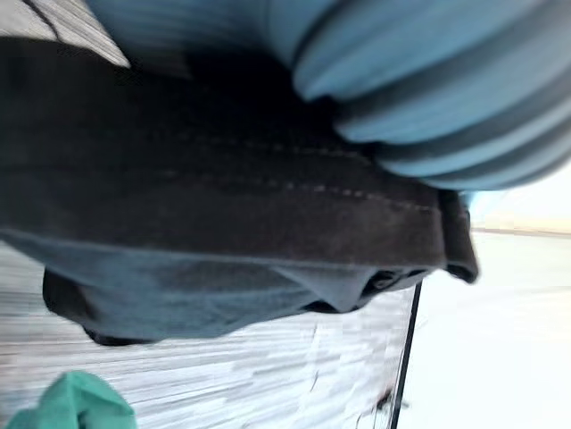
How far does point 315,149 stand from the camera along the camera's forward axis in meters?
0.068

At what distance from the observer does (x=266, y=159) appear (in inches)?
2.57

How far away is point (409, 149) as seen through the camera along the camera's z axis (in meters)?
0.068

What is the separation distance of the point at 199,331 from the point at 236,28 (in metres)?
0.111

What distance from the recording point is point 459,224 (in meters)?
0.083

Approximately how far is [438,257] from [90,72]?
0.096 meters

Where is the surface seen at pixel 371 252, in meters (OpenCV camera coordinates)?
(0.021, 0.008, 0.071)

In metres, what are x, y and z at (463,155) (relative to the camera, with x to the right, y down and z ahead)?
(0.040, -0.016, 0.064)

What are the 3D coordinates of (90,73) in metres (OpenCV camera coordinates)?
(-0.044, -0.032, 0.059)

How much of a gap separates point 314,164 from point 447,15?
36mm

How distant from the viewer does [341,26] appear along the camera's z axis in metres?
0.049

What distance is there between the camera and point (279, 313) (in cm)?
10.6

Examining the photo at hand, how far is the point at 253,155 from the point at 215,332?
90mm

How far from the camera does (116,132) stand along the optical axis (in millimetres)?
59

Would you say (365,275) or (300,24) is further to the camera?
(365,275)

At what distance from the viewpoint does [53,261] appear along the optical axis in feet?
0.219

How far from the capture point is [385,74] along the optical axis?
5.6 centimetres

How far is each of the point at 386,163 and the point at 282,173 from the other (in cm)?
2.8

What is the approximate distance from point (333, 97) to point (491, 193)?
7.6 cm
